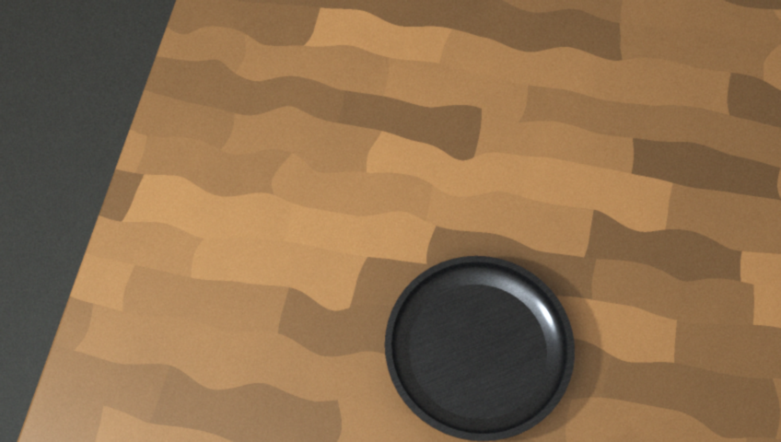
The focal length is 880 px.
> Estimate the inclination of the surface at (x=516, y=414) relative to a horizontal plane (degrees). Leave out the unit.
26
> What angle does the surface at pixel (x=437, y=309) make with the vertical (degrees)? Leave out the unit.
90
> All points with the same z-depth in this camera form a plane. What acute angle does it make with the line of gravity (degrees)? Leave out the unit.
67
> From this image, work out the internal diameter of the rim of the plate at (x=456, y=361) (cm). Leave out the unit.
12.3
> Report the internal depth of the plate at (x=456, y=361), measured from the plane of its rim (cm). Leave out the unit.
1.4
